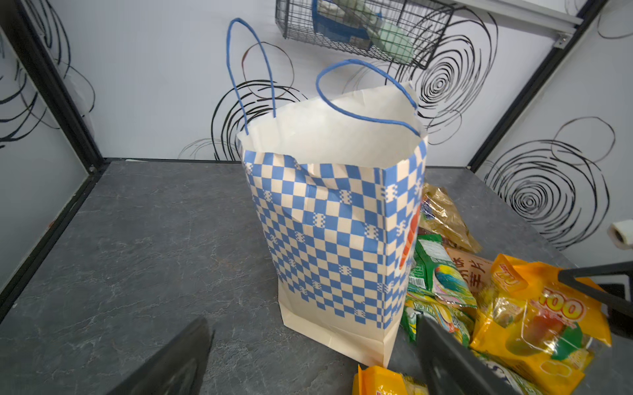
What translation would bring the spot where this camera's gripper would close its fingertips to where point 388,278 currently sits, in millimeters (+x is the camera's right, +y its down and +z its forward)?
(65, 12, 97)

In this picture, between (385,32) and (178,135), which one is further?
(178,135)

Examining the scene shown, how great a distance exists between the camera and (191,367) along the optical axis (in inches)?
3.14

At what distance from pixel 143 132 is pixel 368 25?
55.8 centimetres

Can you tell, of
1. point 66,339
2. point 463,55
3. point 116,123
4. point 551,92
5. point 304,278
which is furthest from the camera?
point 551,92

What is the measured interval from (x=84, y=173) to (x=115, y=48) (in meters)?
0.281

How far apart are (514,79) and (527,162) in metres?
0.244

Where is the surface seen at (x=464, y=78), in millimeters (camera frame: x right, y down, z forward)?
(430, -328, 633)

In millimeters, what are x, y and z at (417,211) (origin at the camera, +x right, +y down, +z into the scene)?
(91, 9, 194)

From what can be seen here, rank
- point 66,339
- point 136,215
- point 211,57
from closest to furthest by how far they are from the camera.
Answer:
point 66,339 < point 136,215 < point 211,57

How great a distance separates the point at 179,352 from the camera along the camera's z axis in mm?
73

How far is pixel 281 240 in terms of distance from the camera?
247 millimetres

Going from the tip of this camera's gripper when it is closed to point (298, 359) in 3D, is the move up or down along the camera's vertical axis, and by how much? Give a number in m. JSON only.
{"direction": "down", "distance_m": 0.161}

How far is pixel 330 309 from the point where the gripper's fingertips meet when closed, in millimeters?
177

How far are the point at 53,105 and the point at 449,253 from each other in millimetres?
856

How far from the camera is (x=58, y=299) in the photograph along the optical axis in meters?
0.313

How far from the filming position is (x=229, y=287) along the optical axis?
14.45 inches

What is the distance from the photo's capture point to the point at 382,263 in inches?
7.16

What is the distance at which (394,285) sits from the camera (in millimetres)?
205

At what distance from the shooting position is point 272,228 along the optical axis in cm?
25.0

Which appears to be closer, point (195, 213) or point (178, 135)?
point (195, 213)

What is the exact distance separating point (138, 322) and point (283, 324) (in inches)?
8.00

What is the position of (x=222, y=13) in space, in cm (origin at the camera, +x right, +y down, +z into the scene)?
(-18.4, -35.1, 44.2)

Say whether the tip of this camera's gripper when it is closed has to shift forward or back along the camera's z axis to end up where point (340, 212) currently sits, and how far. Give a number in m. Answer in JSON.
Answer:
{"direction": "forward", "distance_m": 0.093}

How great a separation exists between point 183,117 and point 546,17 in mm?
928

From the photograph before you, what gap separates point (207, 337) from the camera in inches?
3.62
